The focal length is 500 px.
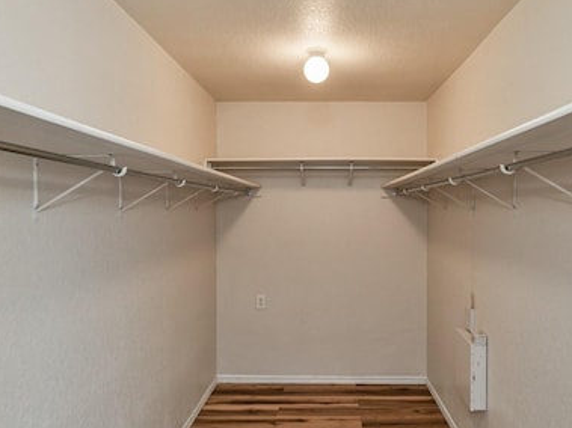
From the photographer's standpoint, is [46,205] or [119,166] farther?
[119,166]

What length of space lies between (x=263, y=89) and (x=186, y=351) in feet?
6.59

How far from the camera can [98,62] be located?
6.91ft

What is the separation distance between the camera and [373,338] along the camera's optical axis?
414cm

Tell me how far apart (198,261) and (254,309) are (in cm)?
83

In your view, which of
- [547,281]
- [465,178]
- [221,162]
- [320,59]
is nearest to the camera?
[547,281]

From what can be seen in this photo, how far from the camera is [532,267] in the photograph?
1.98 meters

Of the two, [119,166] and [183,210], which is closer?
[119,166]

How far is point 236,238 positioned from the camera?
4.22 meters

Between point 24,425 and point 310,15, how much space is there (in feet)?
6.63

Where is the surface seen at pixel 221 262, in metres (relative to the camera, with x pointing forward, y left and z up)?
(4.23, 0.54, -0.42)

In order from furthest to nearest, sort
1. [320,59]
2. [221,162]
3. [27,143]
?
[221,162]
[320,59]
[27,143]

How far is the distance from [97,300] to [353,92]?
2.63 meters

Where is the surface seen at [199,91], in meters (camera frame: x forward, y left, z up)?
(3.78, 0.64, 0.91)

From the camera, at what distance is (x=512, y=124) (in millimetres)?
2262

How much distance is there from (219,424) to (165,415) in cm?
65

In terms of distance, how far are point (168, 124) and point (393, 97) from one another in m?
1.91

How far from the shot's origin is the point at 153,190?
2.46 metres

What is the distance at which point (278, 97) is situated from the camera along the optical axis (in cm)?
411

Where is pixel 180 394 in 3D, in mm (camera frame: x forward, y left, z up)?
(3142, 666, -1145)

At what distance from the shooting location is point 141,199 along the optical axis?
90.7 inches

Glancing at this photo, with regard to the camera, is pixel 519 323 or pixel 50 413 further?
pixel 519 323

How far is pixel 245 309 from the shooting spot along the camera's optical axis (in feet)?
13.9
